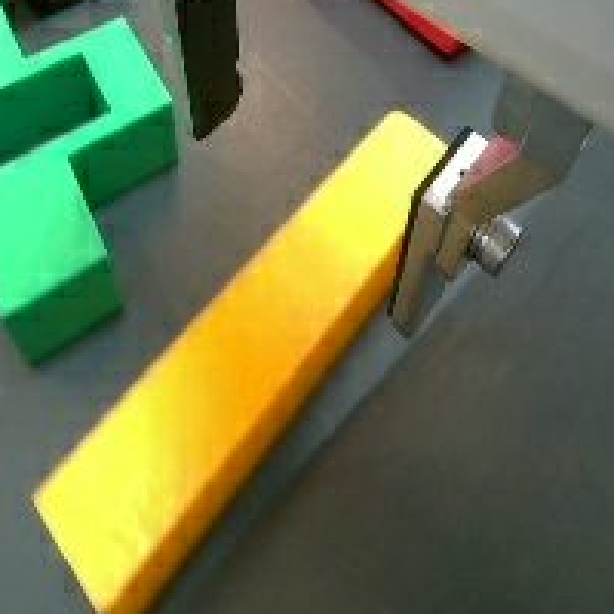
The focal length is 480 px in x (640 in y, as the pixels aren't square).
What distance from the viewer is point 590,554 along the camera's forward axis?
0.354ft

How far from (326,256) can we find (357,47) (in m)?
0.163

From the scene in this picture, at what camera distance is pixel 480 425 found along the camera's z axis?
0.154 meters

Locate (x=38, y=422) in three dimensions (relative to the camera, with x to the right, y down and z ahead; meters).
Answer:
(-0.111, 0.036, 0.191)

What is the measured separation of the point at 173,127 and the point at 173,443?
0.136 meters

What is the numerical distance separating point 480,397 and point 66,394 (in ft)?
0.538

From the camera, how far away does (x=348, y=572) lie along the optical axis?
136 millimetres

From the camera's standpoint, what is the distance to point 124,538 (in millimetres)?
143

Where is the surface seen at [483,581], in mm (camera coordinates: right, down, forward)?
(41, 48, 115)

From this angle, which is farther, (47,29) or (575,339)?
(47,29)

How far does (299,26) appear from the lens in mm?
314

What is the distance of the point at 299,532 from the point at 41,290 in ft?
0.399

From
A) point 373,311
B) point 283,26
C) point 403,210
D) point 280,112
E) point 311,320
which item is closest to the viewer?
point 311,320

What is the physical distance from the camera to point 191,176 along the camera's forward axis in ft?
0.829

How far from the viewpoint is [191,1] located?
12.9 cm

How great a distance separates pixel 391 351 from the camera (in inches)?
8.70

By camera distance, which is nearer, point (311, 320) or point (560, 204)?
point (311, 320)

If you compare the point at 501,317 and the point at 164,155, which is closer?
the point at 501,317

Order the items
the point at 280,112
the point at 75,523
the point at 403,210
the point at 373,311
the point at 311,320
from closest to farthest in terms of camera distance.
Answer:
1. the point at 75,523
2. the point at 311,320
3. the point at 403,210
4. the point at 373,311
5. the point at 280,112

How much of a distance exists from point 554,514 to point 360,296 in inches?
3.63

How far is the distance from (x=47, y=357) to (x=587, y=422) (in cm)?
20.2

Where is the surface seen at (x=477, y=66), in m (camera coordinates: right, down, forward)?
(0.110, -0.117, 0.313)

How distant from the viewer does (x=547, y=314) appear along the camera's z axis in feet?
0.584
